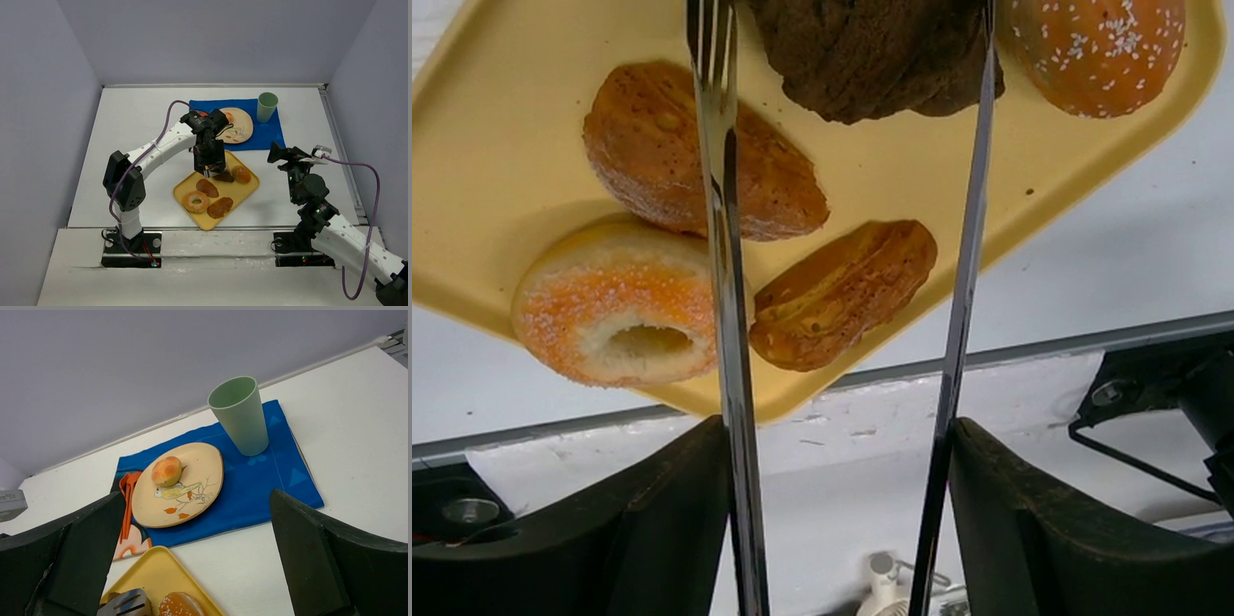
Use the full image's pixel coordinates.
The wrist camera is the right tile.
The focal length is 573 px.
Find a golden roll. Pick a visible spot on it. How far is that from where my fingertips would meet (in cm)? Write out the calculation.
Where the fingertips would meet: pixel (842, 421), depth: about 14.9 cm
Golden roll: pixel (838, 292), depth: about 26.7 cm
Forward = object depth - fingertip depth = 26.7 - 14.9 = 11.8 cm
Right of the fingertips: about -0.6 cm
Down from the fingertips: about -4.7 cm
Distance = sqrt(forward^2 + right^2 + down^2) = sqrt(11.8^2 + (-0.6)^2 + (-4.7)^2) = 12.7 cm
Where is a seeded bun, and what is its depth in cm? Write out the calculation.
Location: (1094, 44)
Edge pixels: (1017, 59), (1178, 59)
Apparent span = 1178 - 1017 = 161 px
True span: about 5.3 cm
Distance = focal length * true span / apparent span = 573 * 5.3 / 161 = 18.9 cm
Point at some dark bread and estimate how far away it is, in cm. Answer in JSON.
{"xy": [860, 52], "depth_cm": 16.5}
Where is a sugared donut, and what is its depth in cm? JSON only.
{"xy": [613, 299], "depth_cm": 22.2}
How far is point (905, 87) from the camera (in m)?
0.18
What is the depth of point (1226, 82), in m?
0.26
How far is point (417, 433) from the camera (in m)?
0.30
